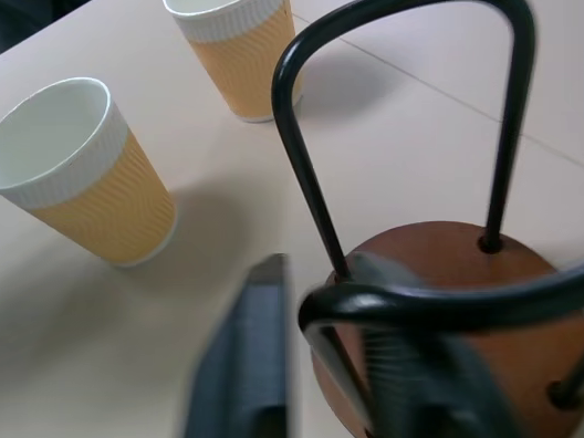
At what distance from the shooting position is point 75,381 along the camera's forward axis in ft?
0.73

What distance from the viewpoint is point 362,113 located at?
0.921 feet

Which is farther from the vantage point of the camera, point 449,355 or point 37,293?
point 37,293

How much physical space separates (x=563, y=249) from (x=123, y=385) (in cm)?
21.4

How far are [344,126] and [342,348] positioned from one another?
204 mm

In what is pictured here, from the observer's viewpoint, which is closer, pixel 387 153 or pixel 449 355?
pixel 449 355

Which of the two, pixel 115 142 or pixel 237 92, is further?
pixel 237 92

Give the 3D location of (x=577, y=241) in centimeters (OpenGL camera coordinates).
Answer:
(12.4, -1.0, -19.4)

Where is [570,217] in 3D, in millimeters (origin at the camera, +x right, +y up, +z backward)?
(126, 1, -202)

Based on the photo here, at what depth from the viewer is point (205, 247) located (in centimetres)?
25.3

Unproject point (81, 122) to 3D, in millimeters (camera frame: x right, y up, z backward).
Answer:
(-122, 56, -247)

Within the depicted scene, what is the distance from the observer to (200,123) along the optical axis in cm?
32.1

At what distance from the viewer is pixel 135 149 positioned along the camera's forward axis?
22.4cm

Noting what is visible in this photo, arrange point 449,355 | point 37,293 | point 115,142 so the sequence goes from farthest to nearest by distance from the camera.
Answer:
point 37,293, point 115,142, point 449,355

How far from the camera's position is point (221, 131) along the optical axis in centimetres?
31.0

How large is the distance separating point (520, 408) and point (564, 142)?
142mm

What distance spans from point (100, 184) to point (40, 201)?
0.03 metres

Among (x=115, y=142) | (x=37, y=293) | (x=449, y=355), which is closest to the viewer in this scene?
(x=449, y=355)

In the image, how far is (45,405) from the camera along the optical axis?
21.7 centimetres

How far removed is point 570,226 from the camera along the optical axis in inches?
7.84

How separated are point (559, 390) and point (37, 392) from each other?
239 millimetres

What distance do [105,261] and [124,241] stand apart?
36 mm

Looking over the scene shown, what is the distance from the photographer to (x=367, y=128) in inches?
10.68
